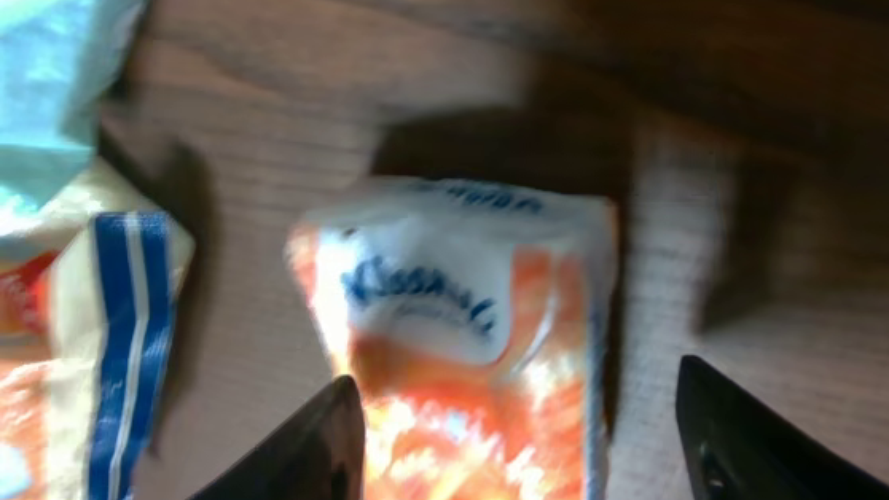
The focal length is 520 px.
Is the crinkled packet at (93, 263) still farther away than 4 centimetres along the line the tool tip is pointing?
No.
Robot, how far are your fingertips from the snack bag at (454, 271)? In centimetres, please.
3.3 centimetres.
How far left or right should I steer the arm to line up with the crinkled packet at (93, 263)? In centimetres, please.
Left by 8.7 centimetres.
